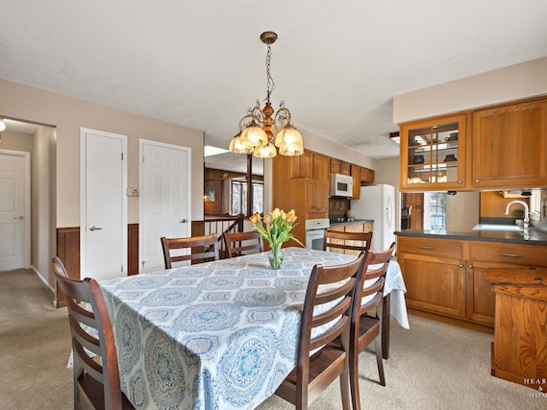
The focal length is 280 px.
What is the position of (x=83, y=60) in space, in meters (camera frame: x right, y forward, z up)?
(-1.64, 2.31, 1.25)

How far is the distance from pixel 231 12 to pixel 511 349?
2883mm

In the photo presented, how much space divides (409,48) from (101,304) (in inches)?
104

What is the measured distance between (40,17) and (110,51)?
468mm

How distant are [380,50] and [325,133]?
2.59 metres

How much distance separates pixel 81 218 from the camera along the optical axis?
10.5ft

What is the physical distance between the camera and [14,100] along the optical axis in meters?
2.74

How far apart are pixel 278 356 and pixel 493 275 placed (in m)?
1.99

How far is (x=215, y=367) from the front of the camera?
2.59 ft

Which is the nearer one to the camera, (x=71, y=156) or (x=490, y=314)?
(x=490, y=314)

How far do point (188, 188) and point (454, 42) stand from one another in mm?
3563

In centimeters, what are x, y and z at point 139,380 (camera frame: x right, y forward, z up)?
(-47, 96, -62)

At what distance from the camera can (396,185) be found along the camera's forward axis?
7.10 metres

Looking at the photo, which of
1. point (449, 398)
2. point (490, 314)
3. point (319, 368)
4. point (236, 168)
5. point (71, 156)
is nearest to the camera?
point (319, 368)

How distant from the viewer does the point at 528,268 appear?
2339 mm

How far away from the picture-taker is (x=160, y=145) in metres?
3.94

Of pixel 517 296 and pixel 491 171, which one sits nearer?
pixel 517 296

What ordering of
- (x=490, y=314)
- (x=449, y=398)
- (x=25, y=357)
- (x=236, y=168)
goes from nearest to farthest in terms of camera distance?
(x=449, y=398) < (x=25, y=357) < (x=490, y=314) < (x=236, y=168)

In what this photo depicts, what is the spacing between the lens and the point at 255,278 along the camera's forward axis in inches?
62.4

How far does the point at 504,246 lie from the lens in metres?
2.53

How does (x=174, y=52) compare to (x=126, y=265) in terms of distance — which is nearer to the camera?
(x=174, y=52)

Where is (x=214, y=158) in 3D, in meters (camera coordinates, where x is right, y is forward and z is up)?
(-1.60, 7.45, 1.25)

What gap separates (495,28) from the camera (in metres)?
2.03
